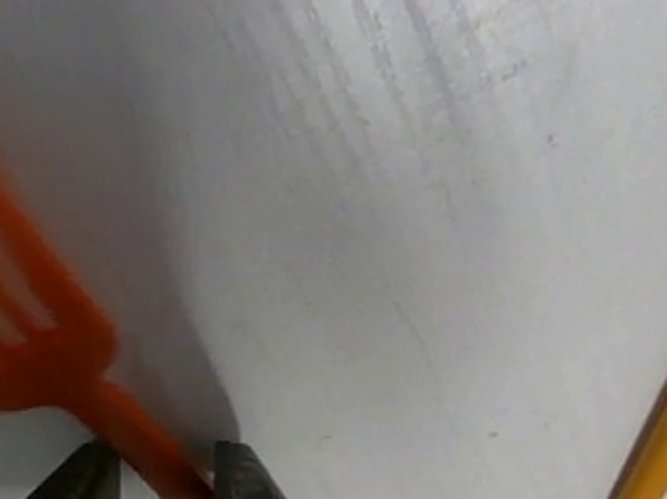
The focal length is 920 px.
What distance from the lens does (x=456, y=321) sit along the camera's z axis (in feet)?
0.477

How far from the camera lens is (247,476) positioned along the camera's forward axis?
0.121 meters

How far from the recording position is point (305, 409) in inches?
5.83

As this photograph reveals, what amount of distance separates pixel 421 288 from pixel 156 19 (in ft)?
0.186

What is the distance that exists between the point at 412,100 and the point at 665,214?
46 mm

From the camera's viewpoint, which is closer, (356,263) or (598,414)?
(356,263)

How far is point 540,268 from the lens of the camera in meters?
0.144

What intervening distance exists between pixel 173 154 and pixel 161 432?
4.9 centimetres

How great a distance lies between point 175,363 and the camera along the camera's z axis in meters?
0.137

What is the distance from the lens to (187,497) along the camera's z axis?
0.150m

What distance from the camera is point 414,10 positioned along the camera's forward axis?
11.7 centimetres

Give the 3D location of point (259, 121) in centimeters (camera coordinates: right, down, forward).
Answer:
(-1.0, -1.6, 12.0)

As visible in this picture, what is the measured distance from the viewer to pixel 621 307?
0.499ft

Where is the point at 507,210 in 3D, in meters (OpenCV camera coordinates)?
(0.024, -0.005, 0.136)

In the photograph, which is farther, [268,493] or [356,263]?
[356,263]

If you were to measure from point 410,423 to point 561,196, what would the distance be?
1.77 inches

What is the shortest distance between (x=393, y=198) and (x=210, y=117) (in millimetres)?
29

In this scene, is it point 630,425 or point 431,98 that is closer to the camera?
point 431,98

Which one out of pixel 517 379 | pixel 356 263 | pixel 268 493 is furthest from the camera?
pixel 517 379

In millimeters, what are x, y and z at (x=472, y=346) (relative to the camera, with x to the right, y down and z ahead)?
(22, 16, 149)

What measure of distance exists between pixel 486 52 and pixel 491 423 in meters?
0.067

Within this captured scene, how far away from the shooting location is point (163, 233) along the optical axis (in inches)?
4.90

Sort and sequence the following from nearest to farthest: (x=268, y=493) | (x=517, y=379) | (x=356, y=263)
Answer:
(x=268, y=493), (x=356, y=263), (x=517, y=379)
